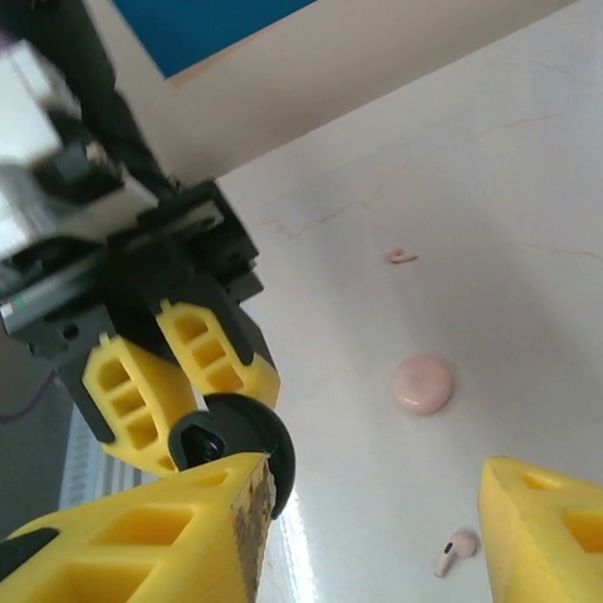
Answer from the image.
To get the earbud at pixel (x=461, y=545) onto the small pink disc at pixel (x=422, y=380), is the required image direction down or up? up
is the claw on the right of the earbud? No.
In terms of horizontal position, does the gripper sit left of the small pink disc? Yes.
